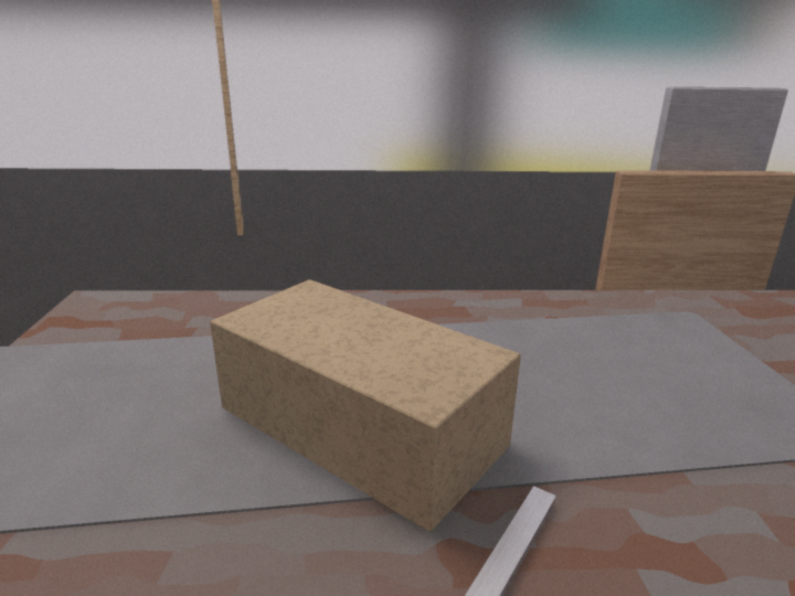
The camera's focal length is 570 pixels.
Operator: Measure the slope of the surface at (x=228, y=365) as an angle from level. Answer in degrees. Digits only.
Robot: 90
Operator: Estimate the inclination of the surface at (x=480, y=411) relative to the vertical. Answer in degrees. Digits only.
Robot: 0
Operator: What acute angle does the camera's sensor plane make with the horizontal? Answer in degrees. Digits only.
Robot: 65
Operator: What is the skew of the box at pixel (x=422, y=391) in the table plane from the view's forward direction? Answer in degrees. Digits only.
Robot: 53
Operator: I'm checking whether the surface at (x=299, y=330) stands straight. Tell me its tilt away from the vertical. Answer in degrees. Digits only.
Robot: 90
